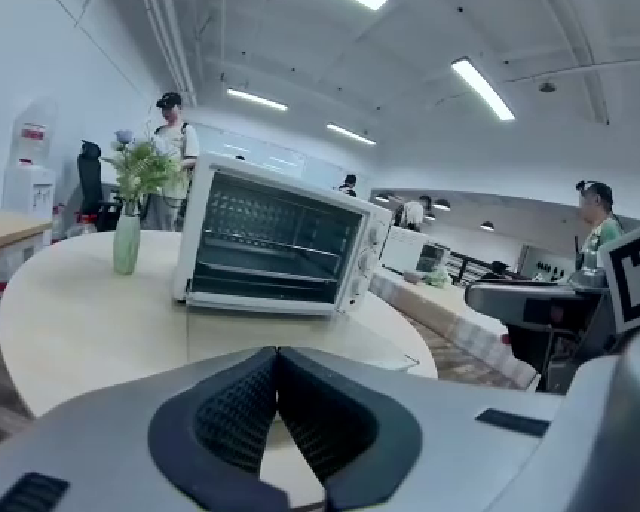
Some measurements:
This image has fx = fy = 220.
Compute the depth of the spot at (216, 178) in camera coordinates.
approximately 1.0 feet
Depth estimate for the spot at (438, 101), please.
approximately 13.0 feet
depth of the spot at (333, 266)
approximately 1.8 feet
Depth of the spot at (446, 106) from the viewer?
approximately 13.1 feet
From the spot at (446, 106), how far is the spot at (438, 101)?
approximately 0.6 feet
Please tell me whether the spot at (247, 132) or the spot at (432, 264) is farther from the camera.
the spot at (247, 132)
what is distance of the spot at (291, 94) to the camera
approximately 15.4 feet
